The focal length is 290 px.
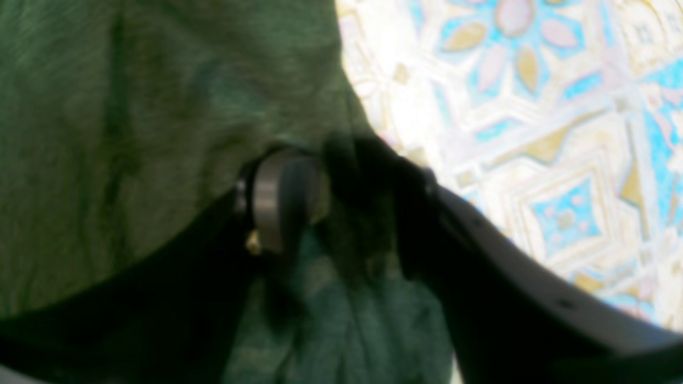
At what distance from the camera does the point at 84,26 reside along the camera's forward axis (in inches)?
3.54

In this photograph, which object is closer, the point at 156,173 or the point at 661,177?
the point at 156,173

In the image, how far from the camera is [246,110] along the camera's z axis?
9.8 cm

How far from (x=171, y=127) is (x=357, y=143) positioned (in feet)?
0.21

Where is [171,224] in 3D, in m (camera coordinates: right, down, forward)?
(-0.059, 0.011, 0.101)

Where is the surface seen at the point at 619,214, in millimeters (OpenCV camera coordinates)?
(128, 10, 132)

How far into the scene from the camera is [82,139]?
95 mm

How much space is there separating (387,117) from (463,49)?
0.04m

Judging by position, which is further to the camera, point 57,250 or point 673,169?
point 673,169

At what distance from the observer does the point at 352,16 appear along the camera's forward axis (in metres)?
0.11

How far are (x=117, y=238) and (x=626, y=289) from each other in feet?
0.73

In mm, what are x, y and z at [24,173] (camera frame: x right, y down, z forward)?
(-103, -6, 94)

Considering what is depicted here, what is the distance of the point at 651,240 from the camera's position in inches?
5.38

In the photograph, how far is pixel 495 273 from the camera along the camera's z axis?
0.200ft

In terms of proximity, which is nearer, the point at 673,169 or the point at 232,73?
the point at 232,73

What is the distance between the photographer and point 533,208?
0.13 m

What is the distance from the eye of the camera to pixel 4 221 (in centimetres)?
9.5

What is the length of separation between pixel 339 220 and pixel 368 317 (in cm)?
4.1

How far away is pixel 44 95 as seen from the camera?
9.1 centimetres

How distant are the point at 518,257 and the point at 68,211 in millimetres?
136

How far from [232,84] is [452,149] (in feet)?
0.28
